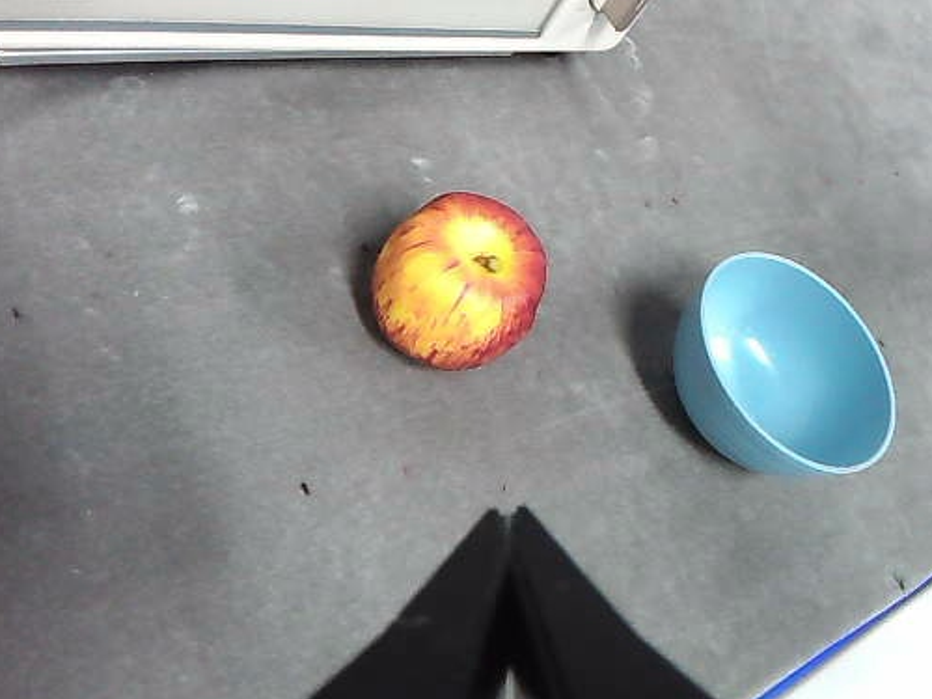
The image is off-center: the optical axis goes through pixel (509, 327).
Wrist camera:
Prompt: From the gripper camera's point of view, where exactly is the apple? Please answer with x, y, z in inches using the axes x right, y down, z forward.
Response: (-0.8, -0.9, 13.7)

